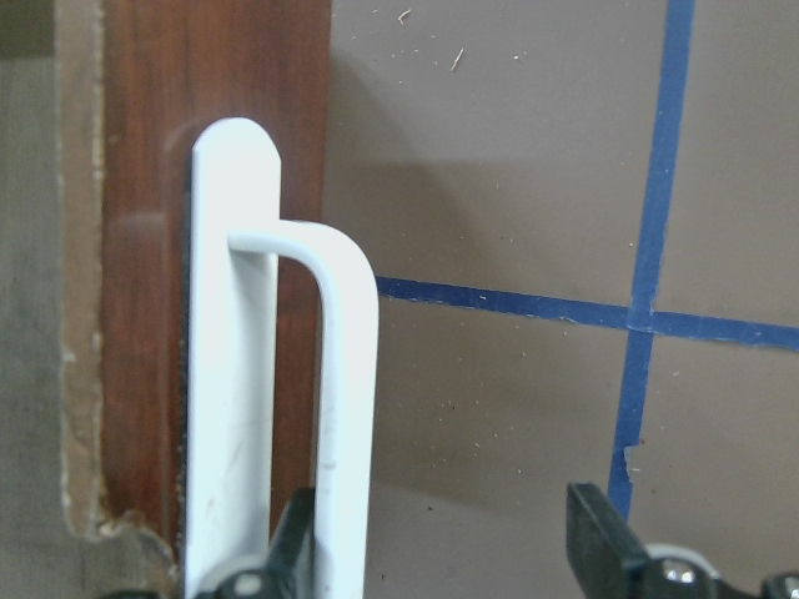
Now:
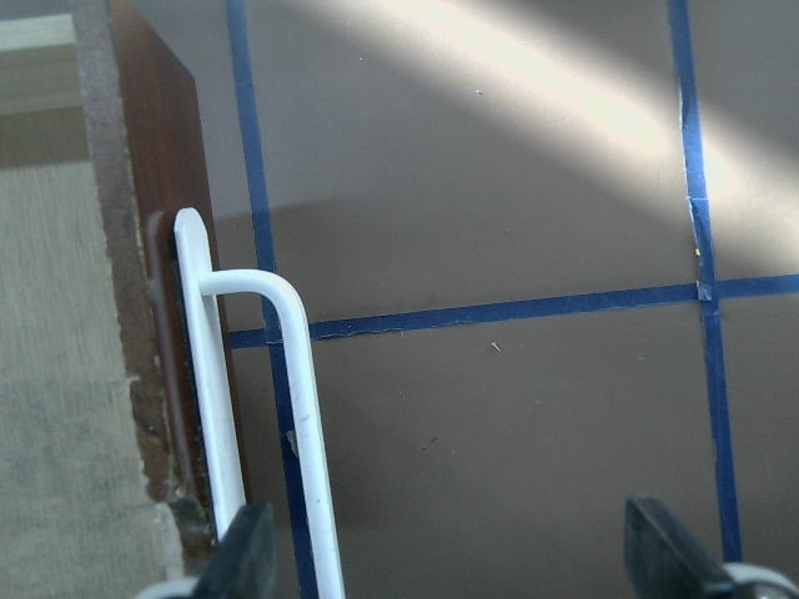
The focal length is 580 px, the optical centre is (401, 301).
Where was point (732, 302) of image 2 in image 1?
out of view
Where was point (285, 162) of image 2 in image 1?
[731, 90]
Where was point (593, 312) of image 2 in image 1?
out of view
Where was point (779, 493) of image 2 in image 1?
out of view
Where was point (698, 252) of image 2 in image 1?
out of view
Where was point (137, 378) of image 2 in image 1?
moved
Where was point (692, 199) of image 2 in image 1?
out of view
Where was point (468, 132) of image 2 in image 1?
out of view
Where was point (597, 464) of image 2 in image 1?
out of view
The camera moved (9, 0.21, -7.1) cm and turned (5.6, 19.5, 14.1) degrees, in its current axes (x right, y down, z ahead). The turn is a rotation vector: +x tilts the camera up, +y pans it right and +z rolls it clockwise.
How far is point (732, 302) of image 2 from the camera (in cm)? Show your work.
In image 1: out of view, so can't triangulate
Depth ≈ 31.5 cm
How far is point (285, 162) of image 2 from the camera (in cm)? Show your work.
In image 1: (731, 90)
Lens distortion: small
Corrected for the turn = (731, 90) rotated by (-5.6, -19.5, -14.1) degrees = (456, 129)
Parallax in x = 456 - 285 = 171 px
Pixels from centre = 456 - 401 = 55 px
Depth = (focal length × move right - pixels from centre × move ahead) / parallax = (580 × 9 - 55 × (-7.1)) / 171 = (5220 - (-390.5)) / 171 = 5610.5 / 171 = 32.8 cm
